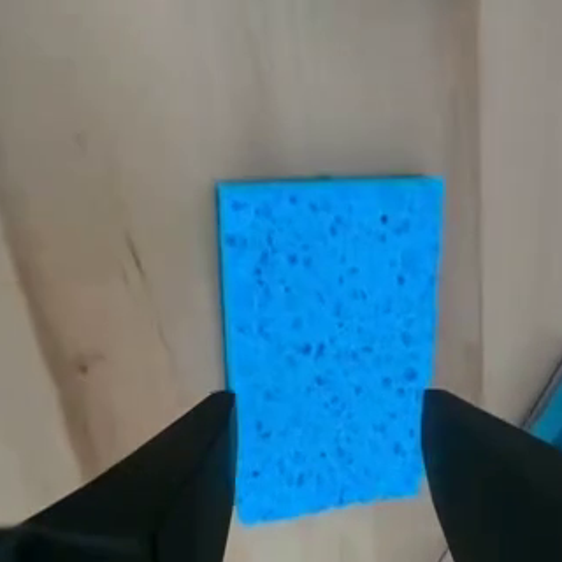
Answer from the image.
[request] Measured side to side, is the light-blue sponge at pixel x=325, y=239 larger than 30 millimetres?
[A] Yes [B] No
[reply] [A] Yes
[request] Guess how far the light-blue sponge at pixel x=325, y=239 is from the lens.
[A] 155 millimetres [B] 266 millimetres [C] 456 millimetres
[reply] [A] 155 millimetres
